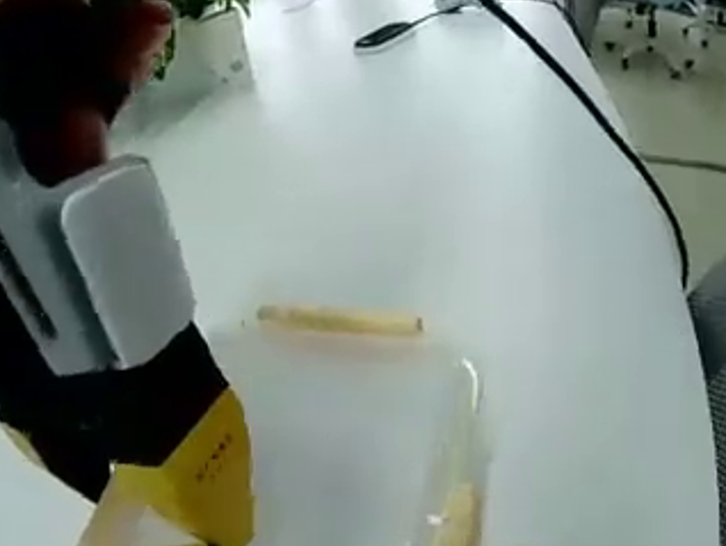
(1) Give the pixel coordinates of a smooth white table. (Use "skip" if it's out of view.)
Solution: 400,154
